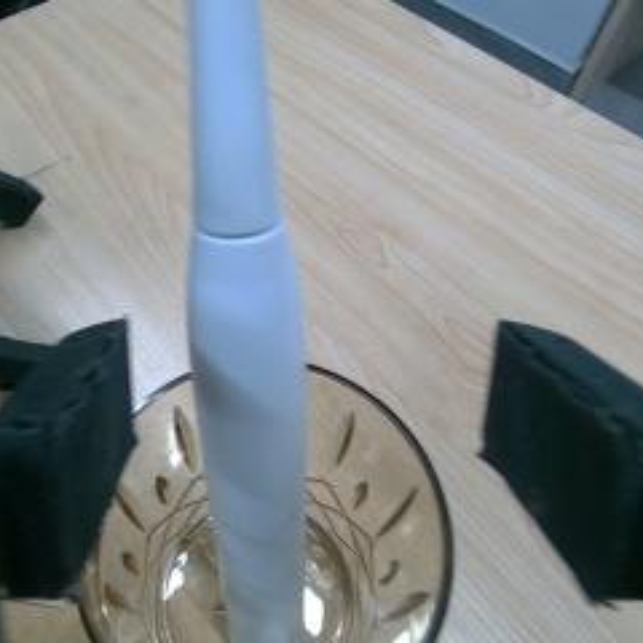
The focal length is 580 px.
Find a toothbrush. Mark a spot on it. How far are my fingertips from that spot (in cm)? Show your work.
Where the fingertips would meet: pixel (307, 355), depth ~ 11.2 cm
Toothbrush: pixel (245, 301), depth ~ 10.0 cm
Forward = object depth - fingertip depth = 10.0 - 11.2 = -1.2 cm
Right of the fingertips ~ -1.2 cm
Down from the fingertips ~ -1.0 cm
Distance = sqrt(forward**2 + right**2 + down**2) = sqrt((-1.2)**2 + (-1.2)**2 + (-1.0)**2) = 2.0 cm
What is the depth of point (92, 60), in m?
0.374
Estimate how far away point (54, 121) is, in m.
0.341
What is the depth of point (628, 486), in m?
0.067
